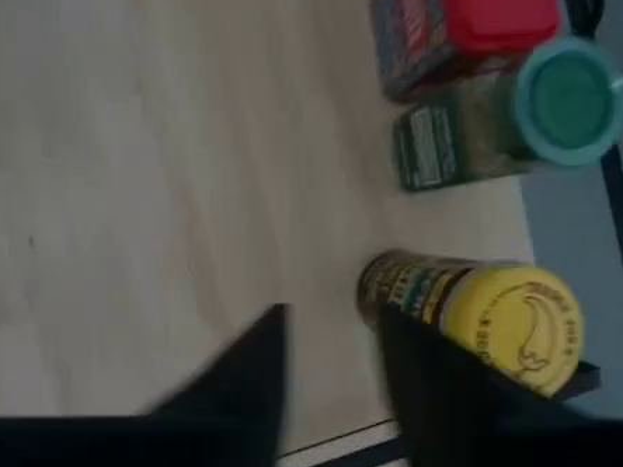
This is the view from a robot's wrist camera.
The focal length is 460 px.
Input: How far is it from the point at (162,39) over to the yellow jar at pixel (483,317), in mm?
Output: approx. 200 mm
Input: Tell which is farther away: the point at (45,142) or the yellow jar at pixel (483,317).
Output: the point at (45,142)
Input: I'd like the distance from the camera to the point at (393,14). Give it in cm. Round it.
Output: approx. 22 cm
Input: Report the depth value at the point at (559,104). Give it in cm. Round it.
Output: approx. 16 cm
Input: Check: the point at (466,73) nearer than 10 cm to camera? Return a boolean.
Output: false
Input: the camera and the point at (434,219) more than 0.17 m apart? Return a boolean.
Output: true
